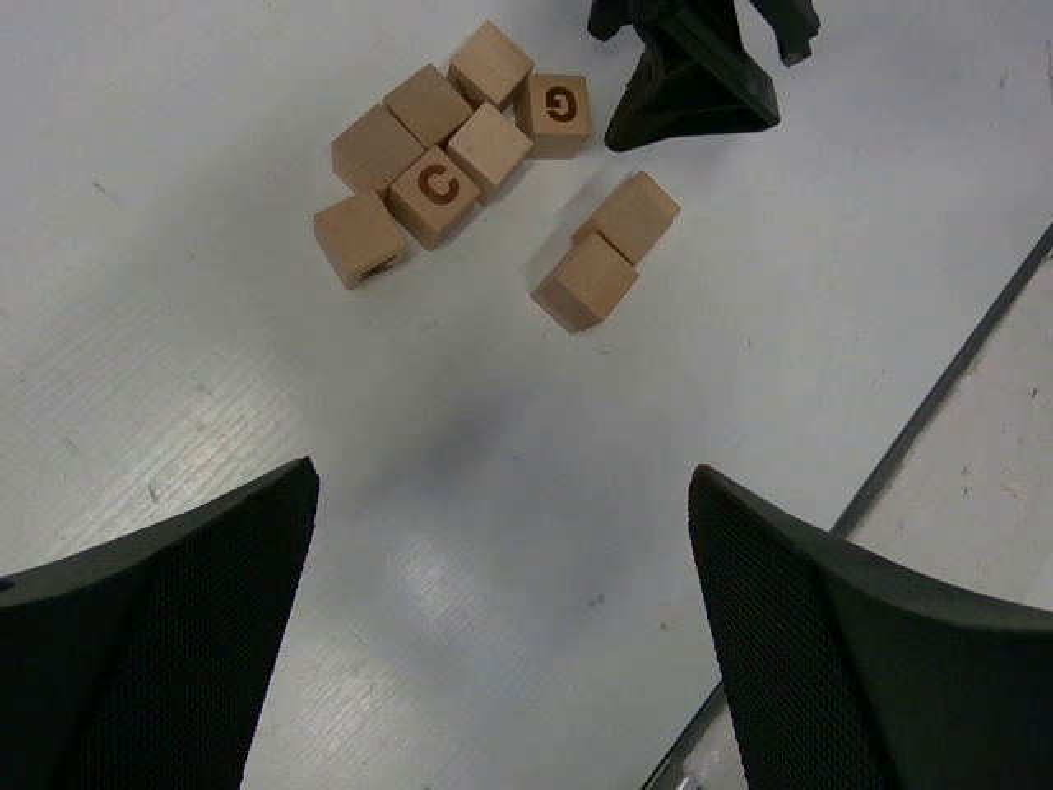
A straight line from the plain light-tan wooden cube at (637, 213) to the plain top cube at (487, 147) would be 7.6 centimeters long.
Measured across, the plain top cube at (487, 147) comes to 3.0 centimeters.
The distance from the camera to the plain light-tan wooden cube at (637, 213) comes out to 29.9 centimeters.
From where the picture was taken, the plain top cube at (487, 147) is about 29.7 centimeters away.
